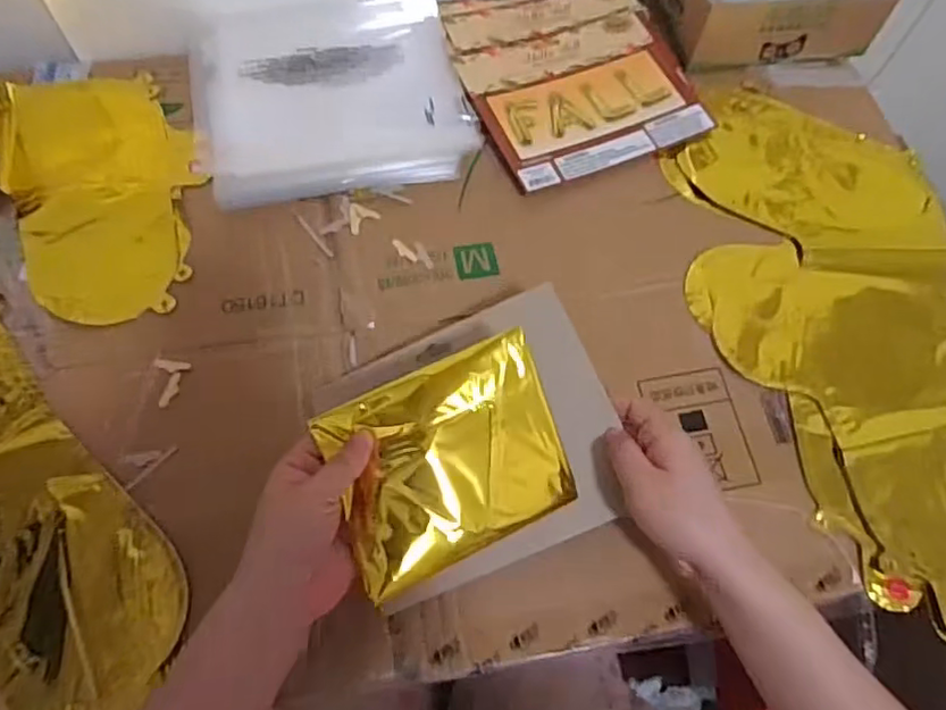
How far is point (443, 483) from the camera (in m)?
0.400
